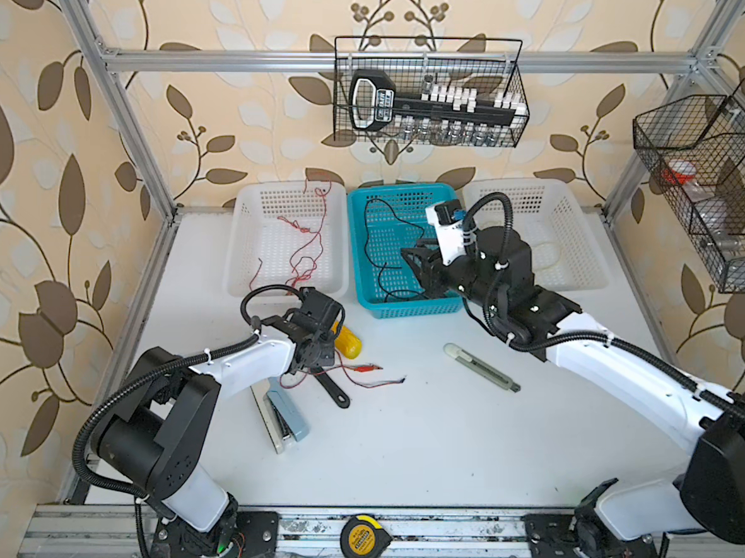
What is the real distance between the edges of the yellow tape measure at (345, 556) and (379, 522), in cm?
6.9
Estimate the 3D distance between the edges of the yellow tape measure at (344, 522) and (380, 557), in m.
0.073
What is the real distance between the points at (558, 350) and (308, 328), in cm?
36.3
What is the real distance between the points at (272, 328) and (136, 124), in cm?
68.4
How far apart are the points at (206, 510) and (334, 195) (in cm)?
72.5
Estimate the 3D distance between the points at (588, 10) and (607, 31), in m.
0.064
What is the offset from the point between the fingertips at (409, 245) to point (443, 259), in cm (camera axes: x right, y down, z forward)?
4.0, 2.3, -9.5
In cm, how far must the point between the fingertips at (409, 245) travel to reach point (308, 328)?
21.7
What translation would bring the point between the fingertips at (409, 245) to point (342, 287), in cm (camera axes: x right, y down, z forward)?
-11.9, 8.2, 16.8
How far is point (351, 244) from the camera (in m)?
1.019
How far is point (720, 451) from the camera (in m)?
0.406
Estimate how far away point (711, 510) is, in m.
0.444
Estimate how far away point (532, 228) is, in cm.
118.1
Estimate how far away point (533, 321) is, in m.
0.579
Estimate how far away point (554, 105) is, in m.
1.021
